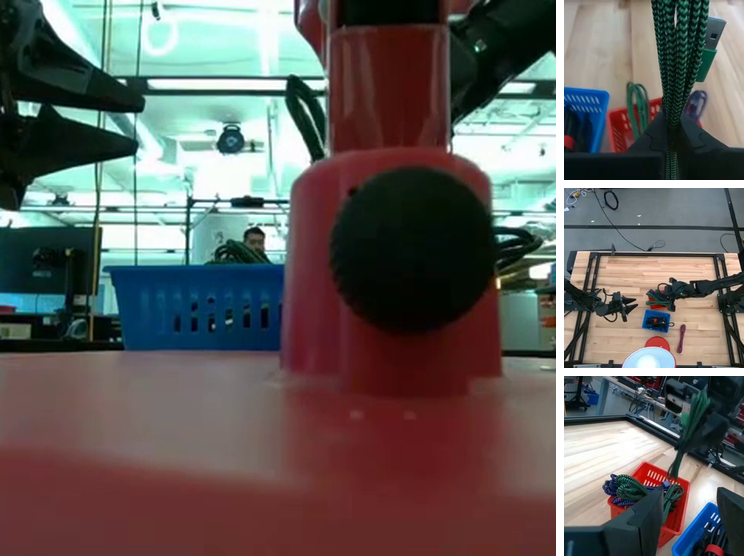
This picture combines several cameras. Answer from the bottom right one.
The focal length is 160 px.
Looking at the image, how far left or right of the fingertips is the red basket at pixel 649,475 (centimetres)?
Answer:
Approximately 7.0 centimetres left.
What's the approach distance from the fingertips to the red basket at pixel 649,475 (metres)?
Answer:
Around 0.224 metres to go.
